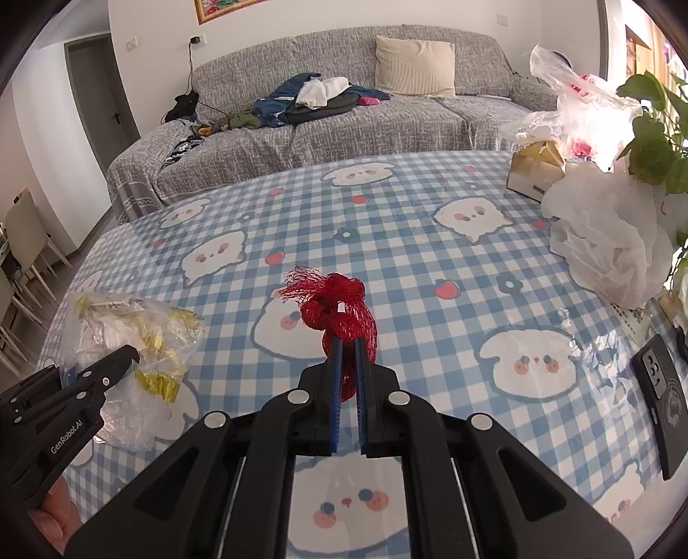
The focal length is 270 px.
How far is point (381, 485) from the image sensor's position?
0.135 m

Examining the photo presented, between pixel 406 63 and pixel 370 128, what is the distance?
2.055ft

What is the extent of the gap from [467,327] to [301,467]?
0.172 meters

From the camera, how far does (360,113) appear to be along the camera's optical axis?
869 millimetres

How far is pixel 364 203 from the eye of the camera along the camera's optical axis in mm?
346

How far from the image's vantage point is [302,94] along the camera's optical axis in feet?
3.066

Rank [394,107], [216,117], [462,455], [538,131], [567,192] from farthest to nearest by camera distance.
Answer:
[216,117], [394,107], [538,131], [567,192], [462,455]

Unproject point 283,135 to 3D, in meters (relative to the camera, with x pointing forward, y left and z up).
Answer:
(0.852, 0.223, 0.525)

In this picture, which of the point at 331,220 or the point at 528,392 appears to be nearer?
the point at 528,392

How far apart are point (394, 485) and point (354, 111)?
109.6 cm

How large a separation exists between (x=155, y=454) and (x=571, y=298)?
42.9 centimetres

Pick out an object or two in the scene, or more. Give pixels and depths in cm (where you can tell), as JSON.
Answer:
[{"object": "small cream cardboard box", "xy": [534, 172], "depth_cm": 29.0}, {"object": "green leafy plant", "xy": [655, 142]}]

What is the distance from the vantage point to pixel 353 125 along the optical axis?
0.822 metres

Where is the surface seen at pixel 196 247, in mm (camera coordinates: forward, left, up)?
(340, 214, 46)

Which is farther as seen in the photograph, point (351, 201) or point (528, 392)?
point (351, 201)

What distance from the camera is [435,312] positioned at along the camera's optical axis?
8.69 inches

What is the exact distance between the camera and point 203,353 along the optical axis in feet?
0.729

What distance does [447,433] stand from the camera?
6.2 cm
